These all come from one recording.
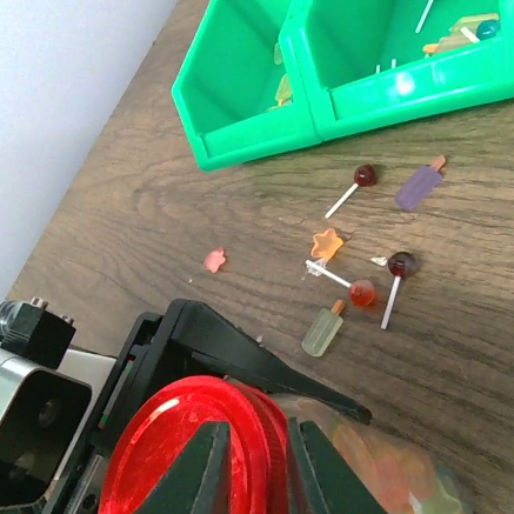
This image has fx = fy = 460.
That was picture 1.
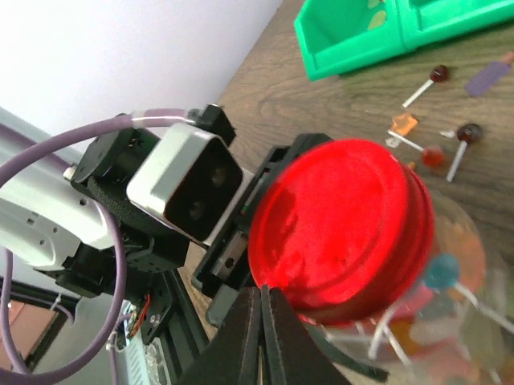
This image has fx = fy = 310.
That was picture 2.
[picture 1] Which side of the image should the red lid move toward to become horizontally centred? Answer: right
